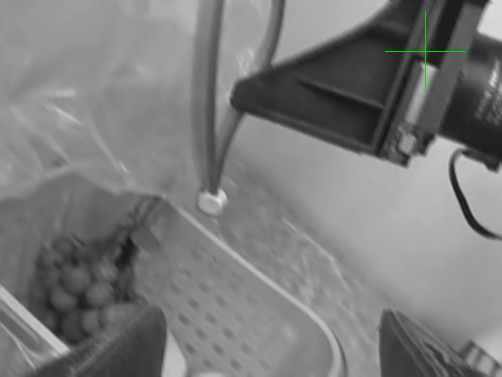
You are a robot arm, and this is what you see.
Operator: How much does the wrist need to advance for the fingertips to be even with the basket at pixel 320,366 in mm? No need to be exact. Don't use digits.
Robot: One hundred sixty-five millimetres.
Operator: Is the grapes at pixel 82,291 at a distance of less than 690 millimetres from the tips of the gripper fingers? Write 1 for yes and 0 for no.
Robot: 1
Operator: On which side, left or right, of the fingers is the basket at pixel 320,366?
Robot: Right.
